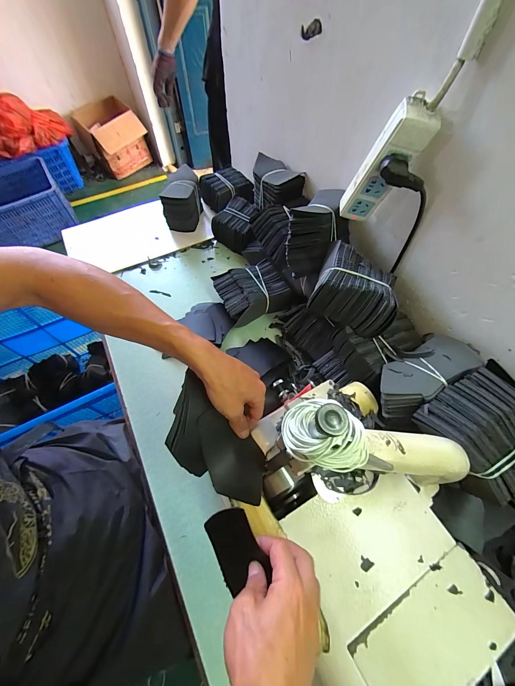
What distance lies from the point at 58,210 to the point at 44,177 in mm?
414

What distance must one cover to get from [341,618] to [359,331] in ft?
1.22

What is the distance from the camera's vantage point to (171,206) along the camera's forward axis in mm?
736

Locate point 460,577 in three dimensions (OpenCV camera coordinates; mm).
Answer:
(237, 275, 327)

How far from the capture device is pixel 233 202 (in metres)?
0.75

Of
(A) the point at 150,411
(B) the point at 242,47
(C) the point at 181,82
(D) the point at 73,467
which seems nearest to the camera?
(D) the point at 73,467

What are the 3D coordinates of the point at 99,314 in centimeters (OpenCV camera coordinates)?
(-18.2, -3.3, 32.3)

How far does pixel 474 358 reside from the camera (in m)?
0.40

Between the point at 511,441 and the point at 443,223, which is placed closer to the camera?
the point at 511,441

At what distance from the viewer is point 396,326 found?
1.601ft

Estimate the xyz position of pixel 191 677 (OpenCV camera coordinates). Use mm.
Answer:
(-220, 1118, 936)

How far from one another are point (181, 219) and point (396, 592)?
85.7cm

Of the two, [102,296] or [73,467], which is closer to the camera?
[102,296]

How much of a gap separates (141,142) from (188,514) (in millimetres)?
2640

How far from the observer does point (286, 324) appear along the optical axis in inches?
24.53

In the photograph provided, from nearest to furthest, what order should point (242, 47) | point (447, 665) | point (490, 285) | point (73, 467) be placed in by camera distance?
point (447, 665) → point (490, 285) → point (73, 467) → point (242, 47)

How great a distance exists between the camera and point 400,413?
41.6 centimetres

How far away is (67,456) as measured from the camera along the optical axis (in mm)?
465

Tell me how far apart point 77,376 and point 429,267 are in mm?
1501

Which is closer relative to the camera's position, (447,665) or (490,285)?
(447,665)

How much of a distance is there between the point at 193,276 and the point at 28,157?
214.8 cm

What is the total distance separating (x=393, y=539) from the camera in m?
0.34

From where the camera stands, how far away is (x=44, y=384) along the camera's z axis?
1343mm
